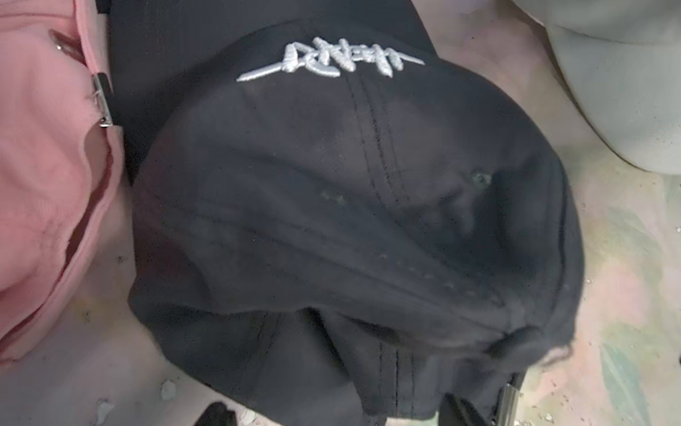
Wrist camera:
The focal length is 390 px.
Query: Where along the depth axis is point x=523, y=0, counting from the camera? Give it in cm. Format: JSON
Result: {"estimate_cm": 23.6}
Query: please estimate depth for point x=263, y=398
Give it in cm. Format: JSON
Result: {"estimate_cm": 14.0}
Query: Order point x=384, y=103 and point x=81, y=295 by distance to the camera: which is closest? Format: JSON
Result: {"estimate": "point x=384, y=103"}
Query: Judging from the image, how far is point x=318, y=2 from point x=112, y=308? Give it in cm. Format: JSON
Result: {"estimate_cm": 14.9}
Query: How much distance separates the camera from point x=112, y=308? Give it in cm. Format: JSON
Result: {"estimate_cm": 15.7}
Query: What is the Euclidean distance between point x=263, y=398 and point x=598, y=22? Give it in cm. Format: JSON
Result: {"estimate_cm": 27.2}
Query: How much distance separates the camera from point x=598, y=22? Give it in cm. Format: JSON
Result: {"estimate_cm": 23.6}
